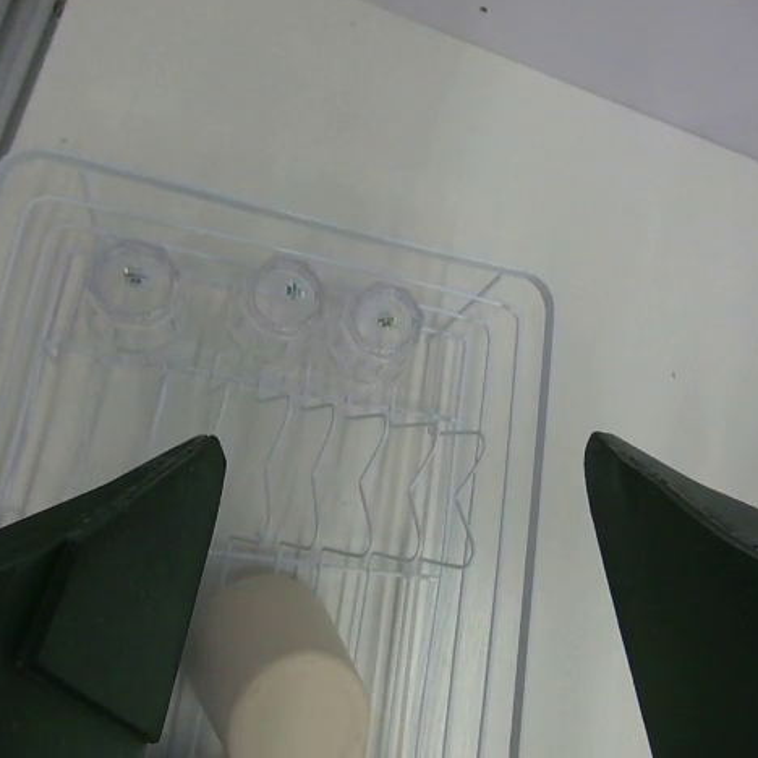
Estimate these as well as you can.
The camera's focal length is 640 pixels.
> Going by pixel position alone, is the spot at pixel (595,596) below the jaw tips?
Yes.
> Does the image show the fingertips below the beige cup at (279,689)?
No.
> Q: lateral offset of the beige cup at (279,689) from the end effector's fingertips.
Best guess: 2.0 in left.
